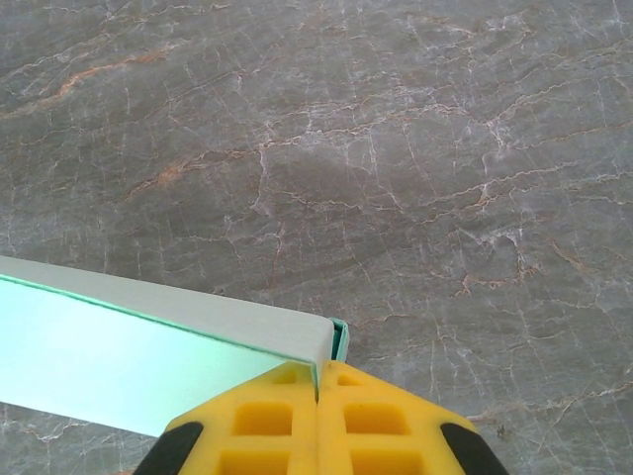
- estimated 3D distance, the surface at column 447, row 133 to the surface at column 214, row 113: 15.4 cm.
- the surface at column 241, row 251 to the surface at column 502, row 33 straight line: 23.0 cm.
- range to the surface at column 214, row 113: 26.1 cm.
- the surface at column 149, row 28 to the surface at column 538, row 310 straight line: 32.6 cm.
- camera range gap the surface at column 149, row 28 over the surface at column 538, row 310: 8.2 cm.
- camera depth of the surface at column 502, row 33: 26.3 cm.
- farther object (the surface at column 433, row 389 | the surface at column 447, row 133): The surface at column 447, row 133.
